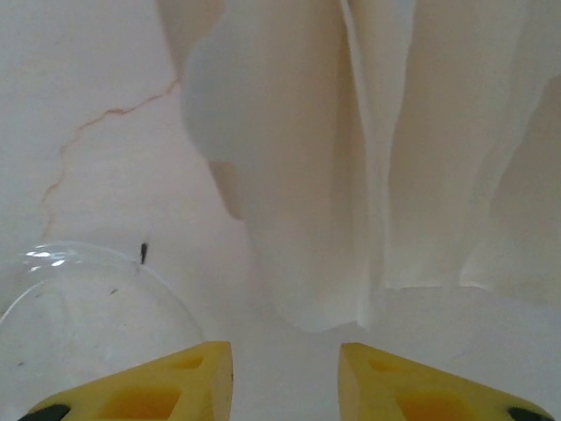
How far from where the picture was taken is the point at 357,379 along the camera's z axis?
73 mm

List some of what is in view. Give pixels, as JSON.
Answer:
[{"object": "coffee filter", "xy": [368, 117]}]

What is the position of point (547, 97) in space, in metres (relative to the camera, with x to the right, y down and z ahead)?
(0.095, -0.040, 0.148)

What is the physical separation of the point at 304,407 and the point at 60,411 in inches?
4.75

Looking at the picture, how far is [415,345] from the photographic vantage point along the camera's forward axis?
0.522ft

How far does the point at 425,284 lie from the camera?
0.492ft

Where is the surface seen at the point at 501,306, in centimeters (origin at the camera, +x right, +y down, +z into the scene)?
(8.3, 3.6, 15.6)

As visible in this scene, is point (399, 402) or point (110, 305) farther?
point (110, 305)

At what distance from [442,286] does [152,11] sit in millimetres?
153

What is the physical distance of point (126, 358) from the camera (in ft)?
0.557

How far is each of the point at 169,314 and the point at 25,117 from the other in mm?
99

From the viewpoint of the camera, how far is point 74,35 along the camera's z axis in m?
0.165

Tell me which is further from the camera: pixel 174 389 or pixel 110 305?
pixel 110 305

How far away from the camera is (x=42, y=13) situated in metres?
0.165

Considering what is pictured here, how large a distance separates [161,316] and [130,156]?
65mm

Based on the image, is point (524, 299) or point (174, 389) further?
point (524, 299)

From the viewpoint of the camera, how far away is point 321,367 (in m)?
0.163

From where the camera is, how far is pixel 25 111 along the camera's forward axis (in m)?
0.168
